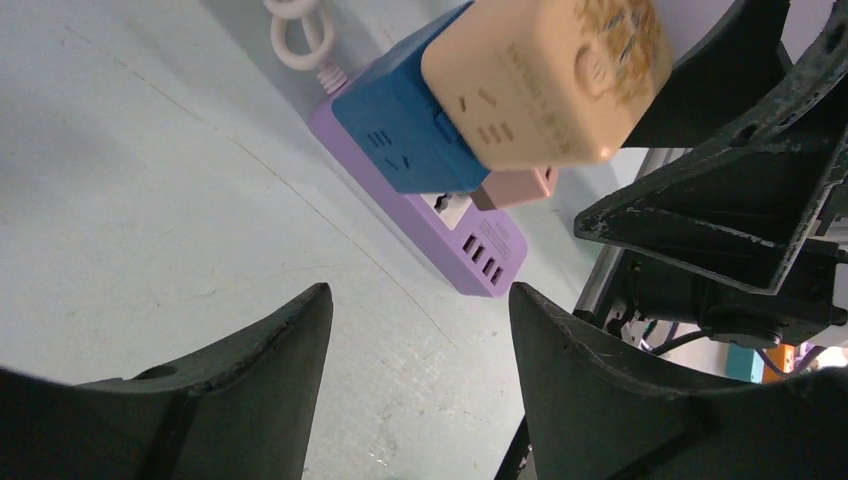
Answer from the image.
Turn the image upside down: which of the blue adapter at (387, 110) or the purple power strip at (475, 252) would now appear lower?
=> the blue adapter
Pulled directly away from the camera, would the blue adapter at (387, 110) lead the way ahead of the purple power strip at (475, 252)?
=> no
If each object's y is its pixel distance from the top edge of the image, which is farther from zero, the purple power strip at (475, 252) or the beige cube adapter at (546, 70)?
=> the purple power strip
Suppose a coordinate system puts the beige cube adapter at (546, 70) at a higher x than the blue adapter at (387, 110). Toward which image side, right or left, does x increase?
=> right
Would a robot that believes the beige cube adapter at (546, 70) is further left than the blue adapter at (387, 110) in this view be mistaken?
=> yes
